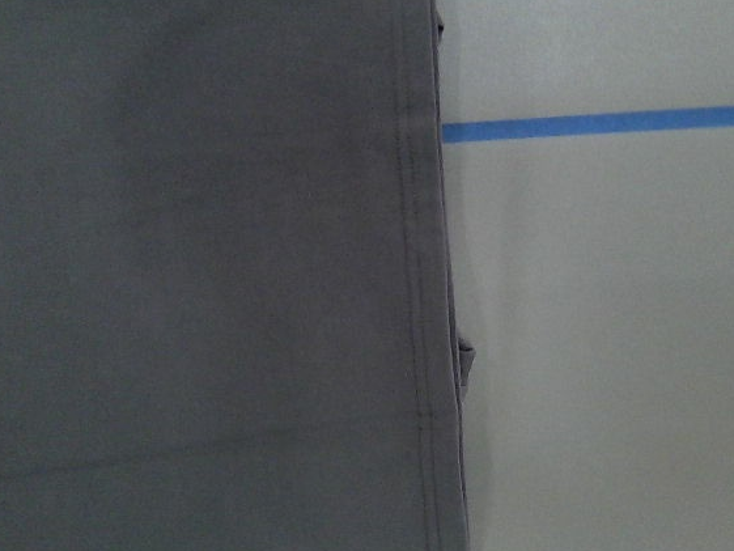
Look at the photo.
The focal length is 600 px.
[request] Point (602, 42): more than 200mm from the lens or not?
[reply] Yes.
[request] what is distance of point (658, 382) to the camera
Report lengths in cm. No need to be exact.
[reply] 30cm.
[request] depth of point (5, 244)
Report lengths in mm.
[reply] 340mm.
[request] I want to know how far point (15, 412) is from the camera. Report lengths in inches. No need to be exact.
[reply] 13in.
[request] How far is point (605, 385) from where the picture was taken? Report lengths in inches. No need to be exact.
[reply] 12in.
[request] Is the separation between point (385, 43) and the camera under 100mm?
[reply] No.
